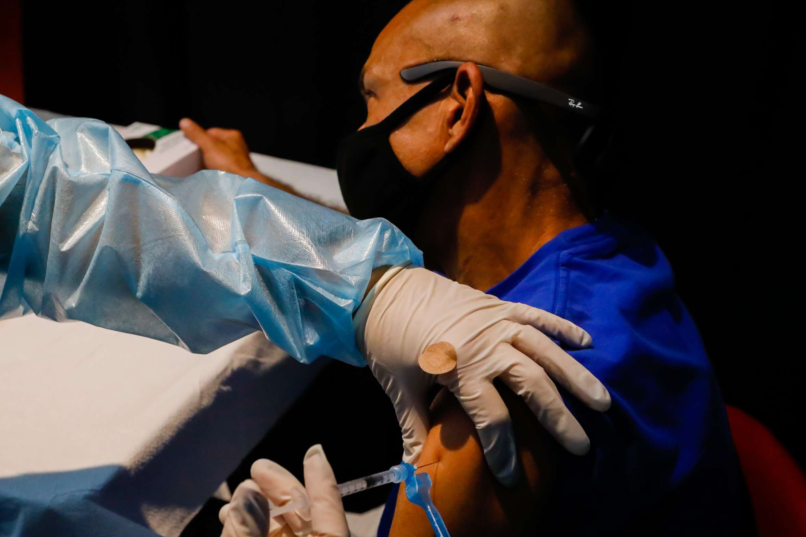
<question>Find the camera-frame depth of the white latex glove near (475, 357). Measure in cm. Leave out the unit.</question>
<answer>51.5</answer>
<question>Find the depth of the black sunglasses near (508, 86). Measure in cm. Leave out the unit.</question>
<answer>61.2</answer>
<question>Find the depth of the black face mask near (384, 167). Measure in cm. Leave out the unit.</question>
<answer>65.1</answer>
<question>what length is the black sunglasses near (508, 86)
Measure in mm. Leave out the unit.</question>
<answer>138</answer>
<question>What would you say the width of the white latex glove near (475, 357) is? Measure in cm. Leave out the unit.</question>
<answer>10.9</answer>
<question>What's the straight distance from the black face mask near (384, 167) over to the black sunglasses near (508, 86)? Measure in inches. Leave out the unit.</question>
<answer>4.2</answer>
